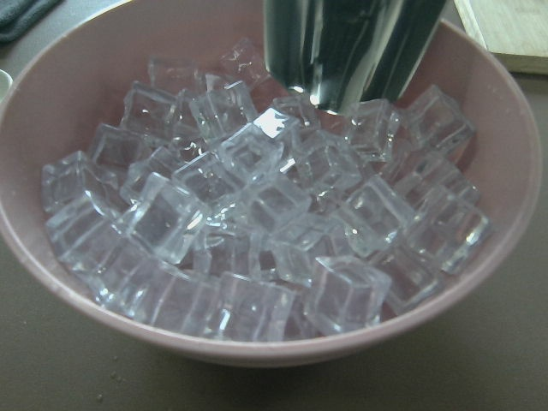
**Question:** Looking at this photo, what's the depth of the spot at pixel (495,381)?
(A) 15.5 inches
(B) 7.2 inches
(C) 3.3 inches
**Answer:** (B)

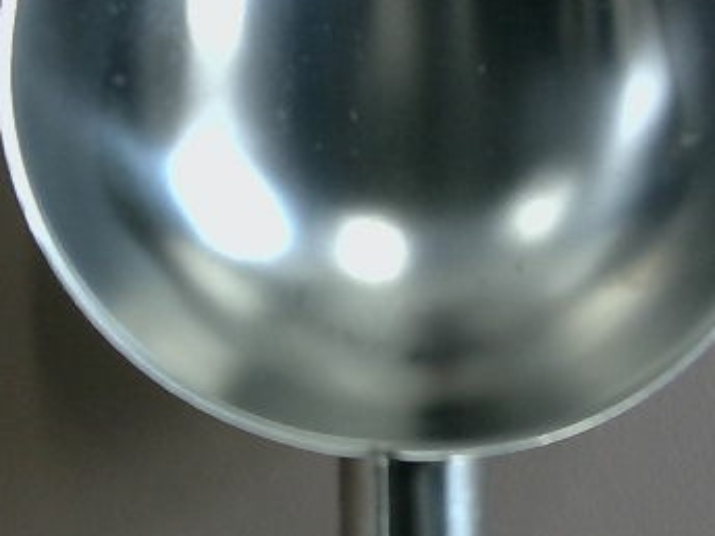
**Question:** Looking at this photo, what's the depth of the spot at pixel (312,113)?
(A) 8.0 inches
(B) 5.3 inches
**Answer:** (B)

